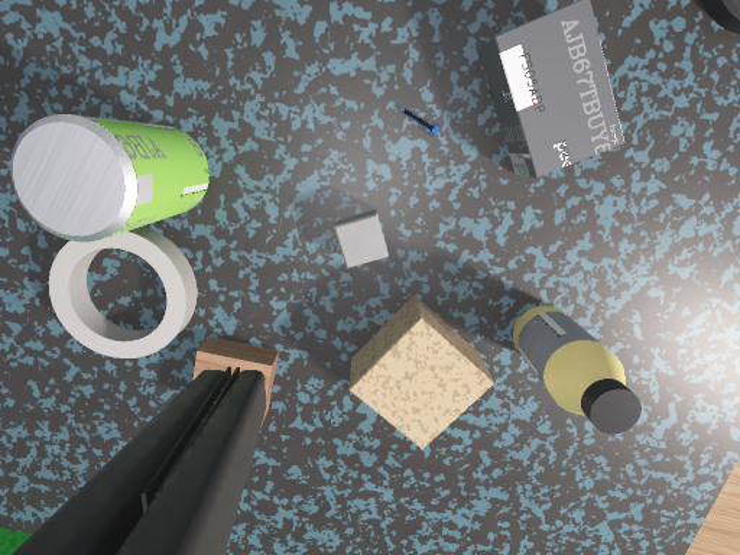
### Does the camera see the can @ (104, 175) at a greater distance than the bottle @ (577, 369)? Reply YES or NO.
NO.

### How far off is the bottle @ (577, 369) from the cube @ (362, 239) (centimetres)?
That's roughly 16.8 cm.

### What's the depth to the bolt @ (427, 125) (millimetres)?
It's about 344 mm away.

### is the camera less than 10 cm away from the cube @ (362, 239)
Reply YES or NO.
NO.

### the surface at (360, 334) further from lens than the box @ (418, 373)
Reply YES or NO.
YES.

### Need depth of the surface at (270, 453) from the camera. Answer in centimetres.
42.5 cm.

